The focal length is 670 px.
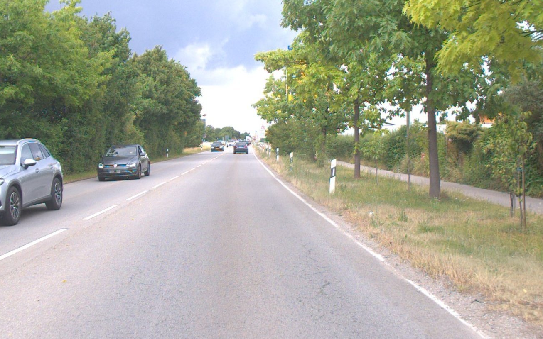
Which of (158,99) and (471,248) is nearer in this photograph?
(471,248)

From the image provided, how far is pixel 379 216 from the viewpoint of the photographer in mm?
11731

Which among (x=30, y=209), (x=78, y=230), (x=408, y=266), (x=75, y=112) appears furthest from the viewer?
(x=75, y=112)

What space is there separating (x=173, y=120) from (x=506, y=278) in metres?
63.6

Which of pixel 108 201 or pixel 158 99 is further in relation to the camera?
pixel 158 99

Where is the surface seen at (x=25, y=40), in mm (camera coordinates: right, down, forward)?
(-9354, -4673, 24843)

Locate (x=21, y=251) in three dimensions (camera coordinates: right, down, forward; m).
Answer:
(-3.39, 1.06, 8.98)

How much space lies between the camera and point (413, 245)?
9077 millimetres

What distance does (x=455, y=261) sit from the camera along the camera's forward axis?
7517 millimetres

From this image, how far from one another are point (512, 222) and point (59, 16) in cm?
1998

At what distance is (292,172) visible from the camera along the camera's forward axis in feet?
88.9

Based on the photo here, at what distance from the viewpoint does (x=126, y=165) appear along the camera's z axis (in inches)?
1109

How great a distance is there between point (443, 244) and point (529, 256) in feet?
4.17

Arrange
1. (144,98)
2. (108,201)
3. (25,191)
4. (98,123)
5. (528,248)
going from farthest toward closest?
(144,98), (98,123), (108,201), (25,191), (528,248)

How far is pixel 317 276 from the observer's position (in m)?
7.68

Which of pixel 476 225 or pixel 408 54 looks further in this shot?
pixel 408 54

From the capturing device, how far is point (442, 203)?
14.8 m

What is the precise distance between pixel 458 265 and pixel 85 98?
84.9ft

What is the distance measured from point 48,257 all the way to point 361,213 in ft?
21.5

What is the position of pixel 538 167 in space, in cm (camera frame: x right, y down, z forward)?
(879, -6, 2271)

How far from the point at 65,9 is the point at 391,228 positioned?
2232 centimetres

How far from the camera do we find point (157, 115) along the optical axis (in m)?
57.7

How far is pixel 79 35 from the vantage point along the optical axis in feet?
97.4
